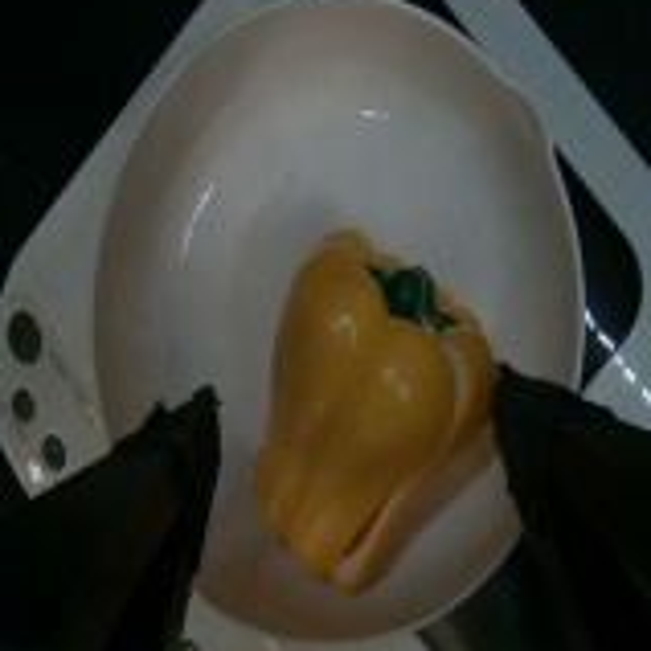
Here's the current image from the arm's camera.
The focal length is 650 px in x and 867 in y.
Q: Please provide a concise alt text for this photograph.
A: Yellow bell pepper in a white pan
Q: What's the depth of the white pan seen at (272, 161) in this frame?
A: About 193 millimeters.
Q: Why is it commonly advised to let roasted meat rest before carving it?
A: Resting allows the meat to retain more of its juices when it is carved.
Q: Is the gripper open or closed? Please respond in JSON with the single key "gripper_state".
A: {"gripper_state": "open"}
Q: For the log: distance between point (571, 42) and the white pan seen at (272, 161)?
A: About 98 millimeters.
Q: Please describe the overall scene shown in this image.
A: A glossy yellow bell pepper with a green stem lies in a pale, rounded pan, with a dark gripper jaw on either side of it. The pan rests on a light-coloured appliance with round dark controls visible at the left. The scene is dimly lit, and the surroundings are largely dark.
